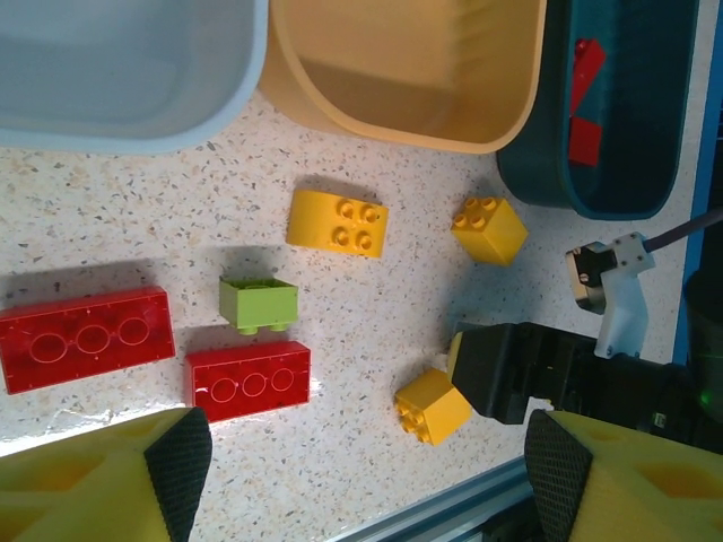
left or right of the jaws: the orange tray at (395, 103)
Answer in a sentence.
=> The orange tray at (395, 103) is positioned to the gripper's right.
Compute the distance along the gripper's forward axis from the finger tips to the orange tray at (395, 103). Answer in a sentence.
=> The fingertips would come level with the orange tray at (395, 103) after a forward move of 9.0 in.
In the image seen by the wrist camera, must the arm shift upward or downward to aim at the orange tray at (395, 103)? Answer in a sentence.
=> For the jaws to point directly at the orange tray at (395, 103), the camera frame direction is up.
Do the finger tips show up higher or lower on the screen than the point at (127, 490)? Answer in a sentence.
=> The finger tips are higher in the 2D image.
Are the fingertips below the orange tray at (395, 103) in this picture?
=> Yes.
